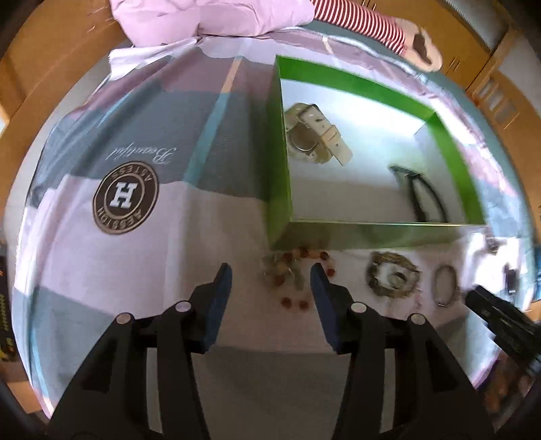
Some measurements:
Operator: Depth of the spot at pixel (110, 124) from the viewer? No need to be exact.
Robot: 18 cm
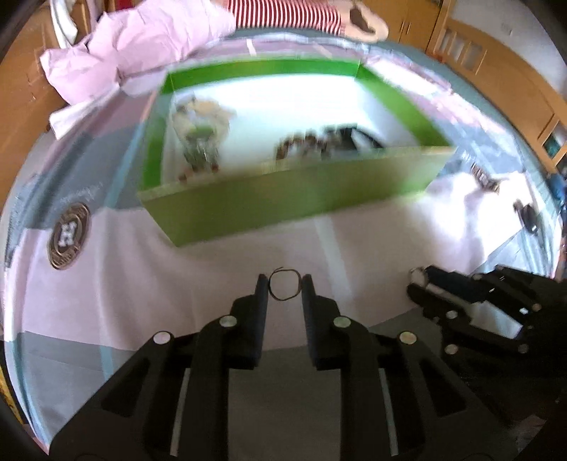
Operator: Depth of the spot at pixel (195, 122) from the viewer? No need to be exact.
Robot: 22 cm
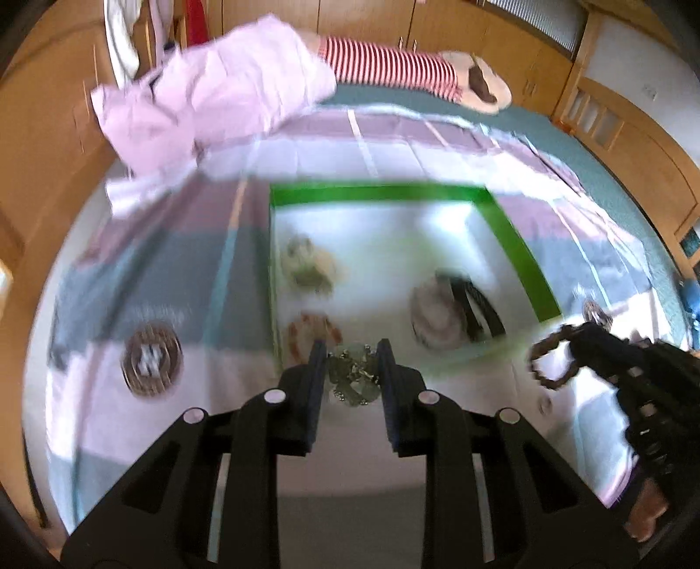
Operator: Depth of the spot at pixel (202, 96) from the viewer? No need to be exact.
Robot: 37 cm
